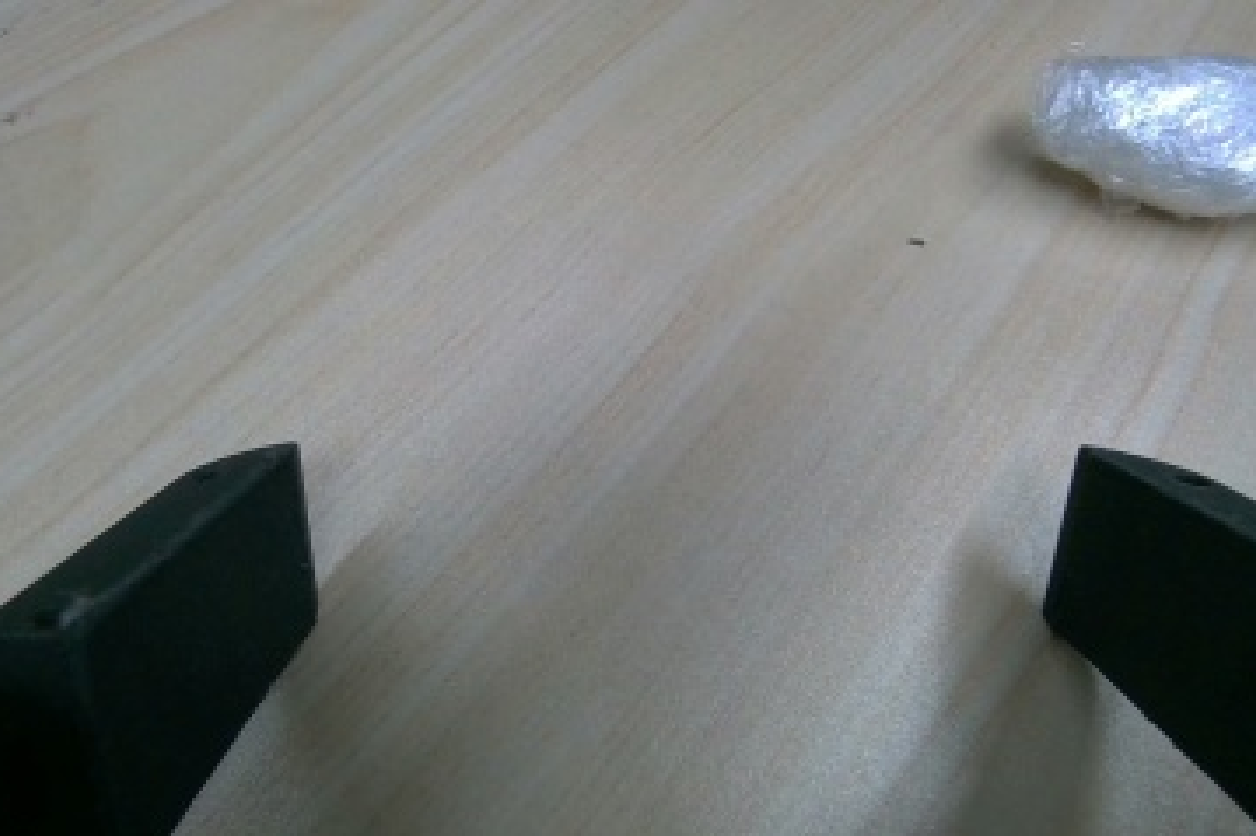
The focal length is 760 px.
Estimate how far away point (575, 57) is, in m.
0.14
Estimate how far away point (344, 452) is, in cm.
10.8
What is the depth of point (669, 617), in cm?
9.7
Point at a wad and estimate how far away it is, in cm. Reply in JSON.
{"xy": [1201, 138], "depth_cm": 11.6}
